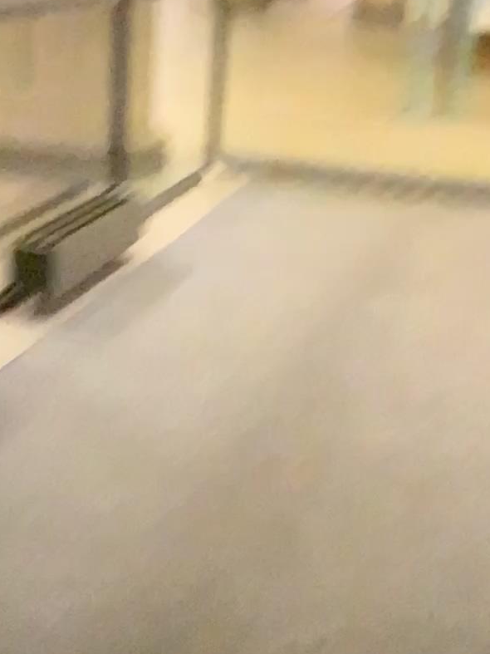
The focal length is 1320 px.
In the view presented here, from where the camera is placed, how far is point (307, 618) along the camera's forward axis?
311cm

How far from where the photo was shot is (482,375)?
4.95m

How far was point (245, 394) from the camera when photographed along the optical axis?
4601 millimetres

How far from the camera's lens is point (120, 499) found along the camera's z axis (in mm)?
3696

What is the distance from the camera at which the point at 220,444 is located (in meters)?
4.15

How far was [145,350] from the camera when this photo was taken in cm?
497

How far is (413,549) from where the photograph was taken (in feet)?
11.5

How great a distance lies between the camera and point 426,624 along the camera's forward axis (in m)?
3.12

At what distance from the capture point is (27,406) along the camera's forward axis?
436 centimetres
